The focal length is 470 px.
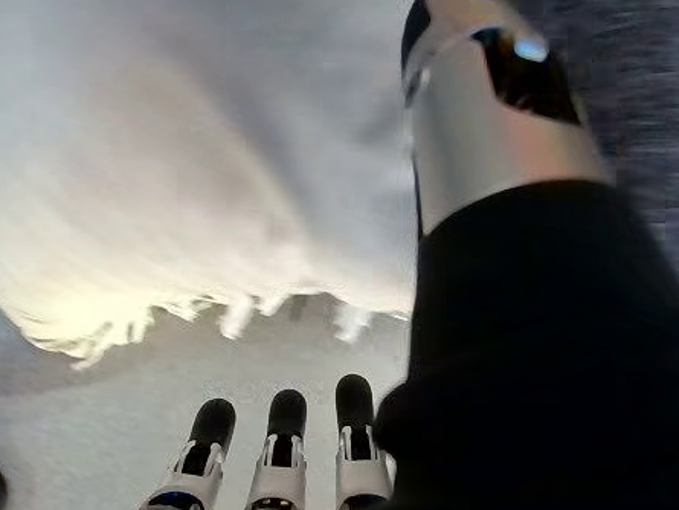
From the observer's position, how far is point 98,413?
11.85 inches

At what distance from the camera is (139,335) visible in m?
0.323

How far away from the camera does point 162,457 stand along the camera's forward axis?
0.317 meters

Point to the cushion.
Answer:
(171, 115)

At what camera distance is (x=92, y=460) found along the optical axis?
293 mm

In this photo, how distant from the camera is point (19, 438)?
0.903 ft
